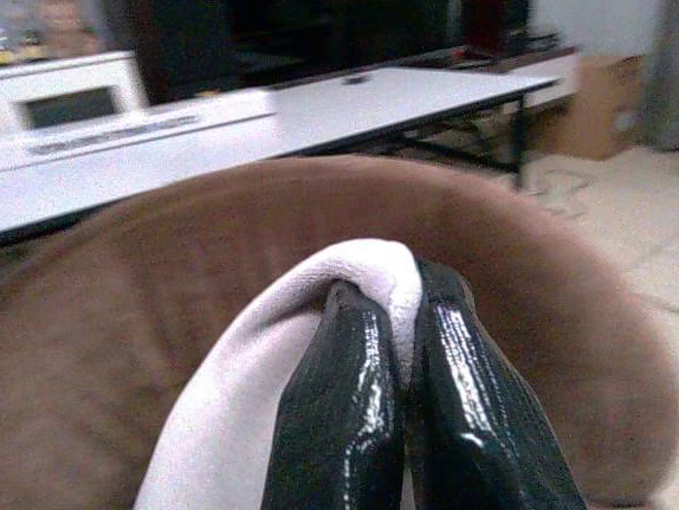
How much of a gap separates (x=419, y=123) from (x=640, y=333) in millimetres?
581

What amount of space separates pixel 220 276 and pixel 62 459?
271 mm

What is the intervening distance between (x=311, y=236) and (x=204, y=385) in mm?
579

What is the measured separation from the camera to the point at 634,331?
20.19 inches

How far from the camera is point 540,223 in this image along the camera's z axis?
23.72 inches

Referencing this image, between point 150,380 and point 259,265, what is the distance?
0.661 feet

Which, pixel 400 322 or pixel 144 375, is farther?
pixel 144 375

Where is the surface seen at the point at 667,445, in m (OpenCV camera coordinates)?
(0.351, 0.204, 0.513)

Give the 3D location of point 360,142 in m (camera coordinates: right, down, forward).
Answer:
(0.037, -0.209, 0.897)

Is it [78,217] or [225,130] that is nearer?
[78,217]

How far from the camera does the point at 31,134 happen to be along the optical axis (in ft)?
3.397

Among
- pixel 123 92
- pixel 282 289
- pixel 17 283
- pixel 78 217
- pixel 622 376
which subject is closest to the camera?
pixel 282 289

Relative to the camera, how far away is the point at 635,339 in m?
0.510

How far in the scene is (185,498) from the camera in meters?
0.103

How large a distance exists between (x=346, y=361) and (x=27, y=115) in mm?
1475

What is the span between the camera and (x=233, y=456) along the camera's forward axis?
0.102m

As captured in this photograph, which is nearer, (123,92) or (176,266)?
(176,266)

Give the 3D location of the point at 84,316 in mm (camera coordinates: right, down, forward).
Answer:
(-310, 75, 595)

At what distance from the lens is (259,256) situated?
67.7 cm

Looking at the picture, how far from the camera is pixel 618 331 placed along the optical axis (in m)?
0.515

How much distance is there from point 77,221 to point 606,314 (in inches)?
28.01

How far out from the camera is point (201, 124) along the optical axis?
3.565ft

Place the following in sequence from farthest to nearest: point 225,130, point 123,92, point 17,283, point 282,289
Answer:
point 123,92 > point 225,130 > point 17,283 > point 282,289
